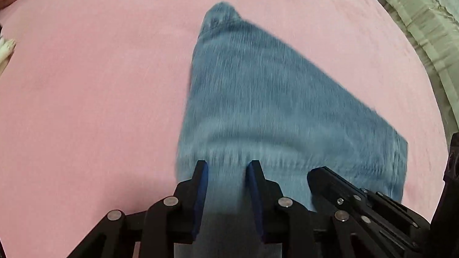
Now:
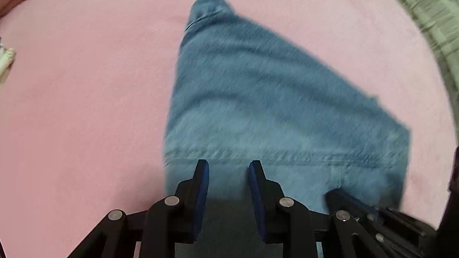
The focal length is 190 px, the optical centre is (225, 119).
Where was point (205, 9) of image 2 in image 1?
[221, 16]
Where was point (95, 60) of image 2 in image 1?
[103, 58]
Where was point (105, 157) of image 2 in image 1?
[111, 158]
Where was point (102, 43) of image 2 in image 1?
[110, 42]
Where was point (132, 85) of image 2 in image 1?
[143, 86]
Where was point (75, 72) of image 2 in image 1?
[80, 69]
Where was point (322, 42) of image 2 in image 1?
[325, 55]
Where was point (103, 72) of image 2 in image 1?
[111, 71]
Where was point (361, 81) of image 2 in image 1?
[361, 94]
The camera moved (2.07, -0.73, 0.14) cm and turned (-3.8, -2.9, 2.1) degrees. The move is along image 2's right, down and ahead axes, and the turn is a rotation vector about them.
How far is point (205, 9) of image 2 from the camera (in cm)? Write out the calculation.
In image 1: (221, 16)
Lens distortion: too large to triangulate
Depth ≈ 17.7 cm
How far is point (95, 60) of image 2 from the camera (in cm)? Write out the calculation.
In image 1: (103, 58)
Lens distortion: too large to triangulate
Depth ≈ 19.3 cm
